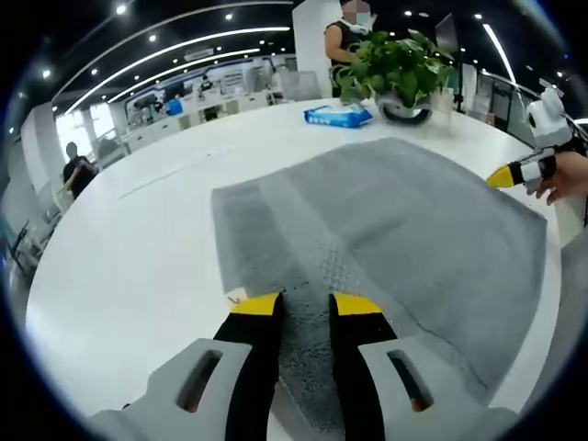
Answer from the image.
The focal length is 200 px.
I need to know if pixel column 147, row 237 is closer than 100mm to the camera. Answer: No.
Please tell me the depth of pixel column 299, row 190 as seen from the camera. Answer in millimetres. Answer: 216mm.
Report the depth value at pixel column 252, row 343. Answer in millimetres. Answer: 65mm.
